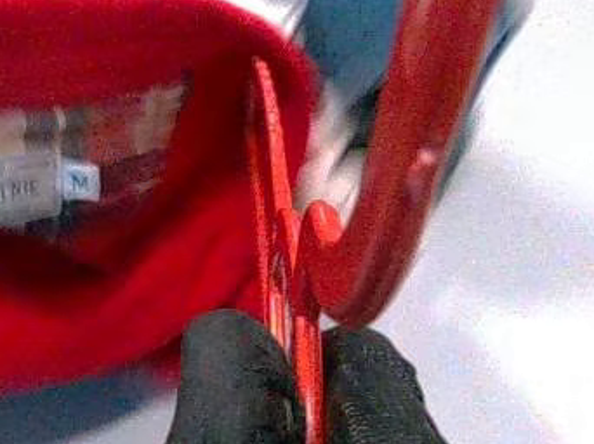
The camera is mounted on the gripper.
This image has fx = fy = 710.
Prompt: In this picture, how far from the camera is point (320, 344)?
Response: about 0.083 metres

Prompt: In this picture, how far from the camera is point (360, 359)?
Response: about 0.079 metres

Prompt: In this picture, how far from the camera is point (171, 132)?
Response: about 0.194 metres

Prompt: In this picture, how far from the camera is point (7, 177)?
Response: about 0.186 metres

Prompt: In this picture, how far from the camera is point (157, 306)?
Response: about 0.235 metres

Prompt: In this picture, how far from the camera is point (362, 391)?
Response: about 0.074 metres

